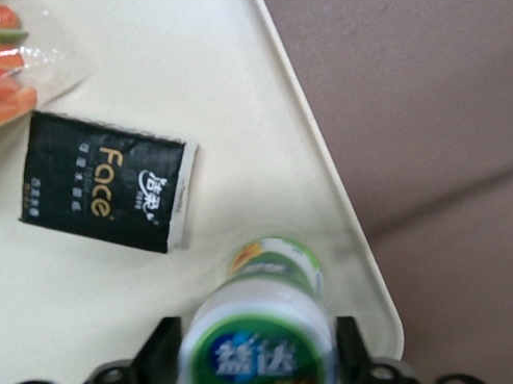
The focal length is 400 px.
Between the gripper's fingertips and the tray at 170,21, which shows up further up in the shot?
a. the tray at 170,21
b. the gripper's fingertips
a
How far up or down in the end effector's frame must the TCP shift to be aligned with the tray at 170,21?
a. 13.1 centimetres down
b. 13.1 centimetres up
b
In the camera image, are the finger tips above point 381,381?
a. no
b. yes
b
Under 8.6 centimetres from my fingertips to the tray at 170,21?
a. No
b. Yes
a
